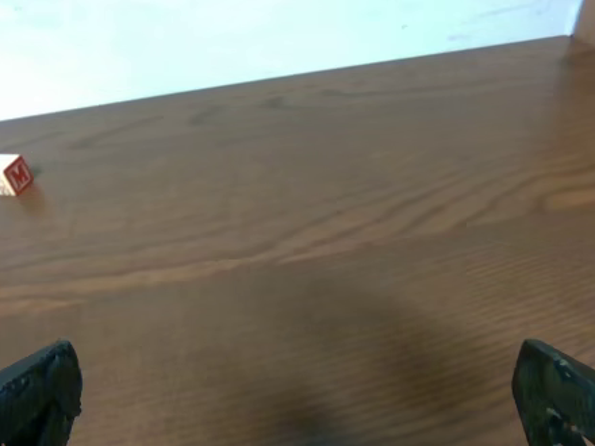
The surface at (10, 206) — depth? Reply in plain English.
The estimated depth of the surface at (10, 206) from the camera is 16.0 inches.
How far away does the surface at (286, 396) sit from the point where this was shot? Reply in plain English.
The distance from the camera to the surface at (286, 396) is 9.9 inches.
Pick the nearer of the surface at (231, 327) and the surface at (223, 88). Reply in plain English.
Of the surface at (231, 327) and the surface at (223, 88), the one in front from the camera's view is the surface at (231, 327).
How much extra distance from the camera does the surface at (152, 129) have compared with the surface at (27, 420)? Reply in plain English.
Relative to the camera, the surface at (152, 129) is deeper than the surface at (27, 420) by 16.8 inches.
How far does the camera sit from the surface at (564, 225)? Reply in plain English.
The distance between the lens and the surface at (564, 225) is 13.5 inches.
